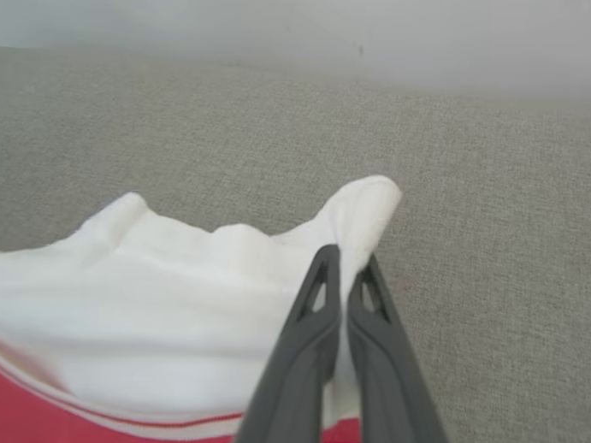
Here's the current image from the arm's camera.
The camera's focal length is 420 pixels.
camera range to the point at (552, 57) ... 41.9 centimetres
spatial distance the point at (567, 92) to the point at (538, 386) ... 40.4 centimetres
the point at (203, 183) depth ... 27.7 centimetres
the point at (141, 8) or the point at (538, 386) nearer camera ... the point at (538, 386)
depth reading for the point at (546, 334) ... 19.6 centimetres
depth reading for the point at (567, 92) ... 44.8 centimetres
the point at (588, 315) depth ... 19.8 centimetres
